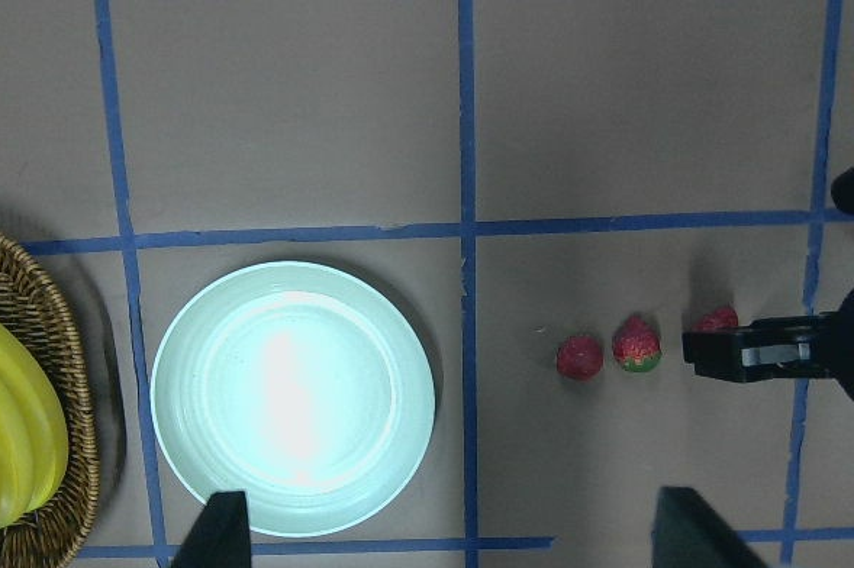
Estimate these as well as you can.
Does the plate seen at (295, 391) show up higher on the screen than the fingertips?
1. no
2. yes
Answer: 2.
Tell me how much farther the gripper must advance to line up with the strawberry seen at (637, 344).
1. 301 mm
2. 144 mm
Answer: 1.
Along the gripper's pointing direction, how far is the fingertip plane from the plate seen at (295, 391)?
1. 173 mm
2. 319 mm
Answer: 2.
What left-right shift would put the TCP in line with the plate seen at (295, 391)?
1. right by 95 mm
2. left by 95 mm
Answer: 2.
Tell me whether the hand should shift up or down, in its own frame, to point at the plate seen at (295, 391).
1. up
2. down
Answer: 2.
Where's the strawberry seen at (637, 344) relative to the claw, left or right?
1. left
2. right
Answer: 2.
